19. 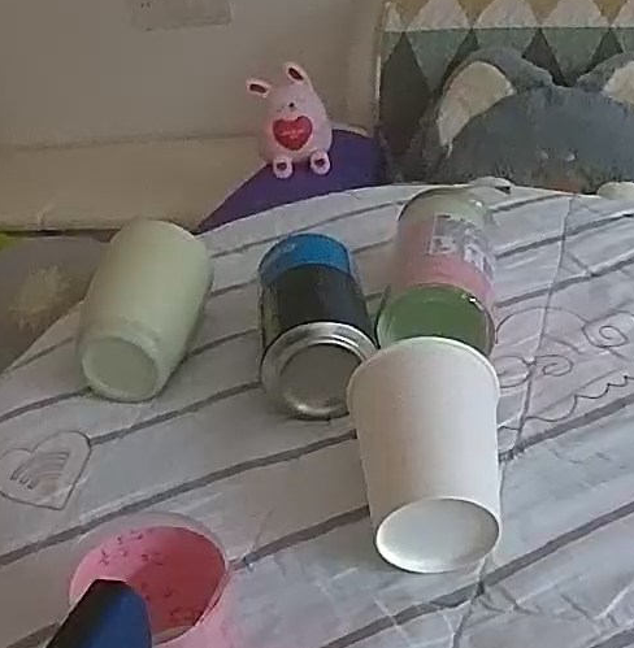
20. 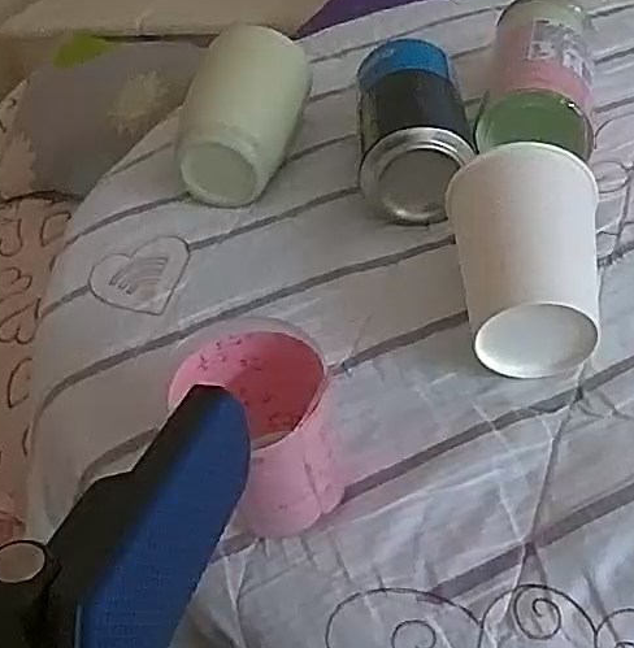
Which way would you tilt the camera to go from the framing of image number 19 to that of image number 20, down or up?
down
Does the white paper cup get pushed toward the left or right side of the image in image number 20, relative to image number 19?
right
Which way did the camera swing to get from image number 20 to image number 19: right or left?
right
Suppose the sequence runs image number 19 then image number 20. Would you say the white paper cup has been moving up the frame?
yes
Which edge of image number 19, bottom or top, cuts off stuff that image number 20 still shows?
bottom
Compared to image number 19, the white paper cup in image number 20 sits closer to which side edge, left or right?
right
